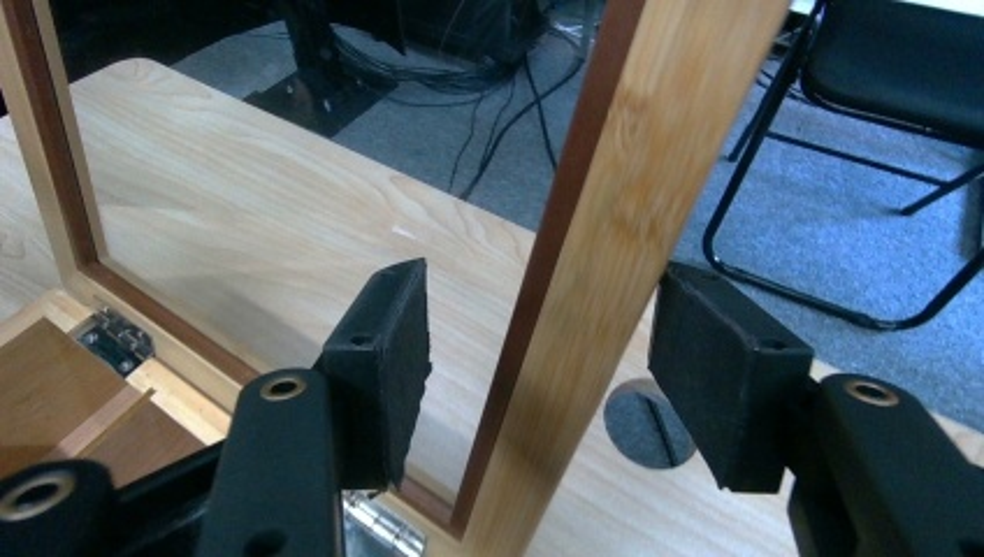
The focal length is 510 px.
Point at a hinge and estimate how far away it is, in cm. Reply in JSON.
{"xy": [114, 340], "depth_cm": 20.7}
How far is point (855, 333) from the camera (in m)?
0.99
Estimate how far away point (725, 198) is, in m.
0.99
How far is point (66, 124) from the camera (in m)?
0.18
